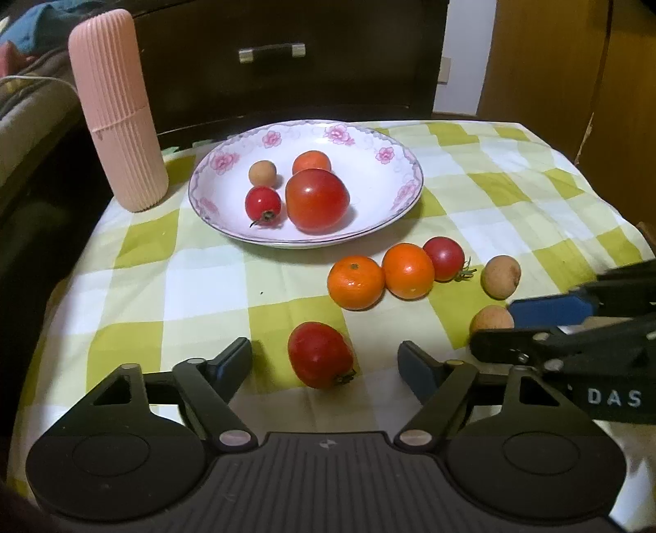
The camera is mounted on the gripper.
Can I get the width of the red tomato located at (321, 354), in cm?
3.0 centimeters.
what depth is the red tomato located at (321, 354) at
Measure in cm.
13.8 centimeters.
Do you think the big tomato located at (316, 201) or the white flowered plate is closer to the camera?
The big tomato.
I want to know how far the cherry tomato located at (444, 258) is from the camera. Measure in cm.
18.5 centimeters.
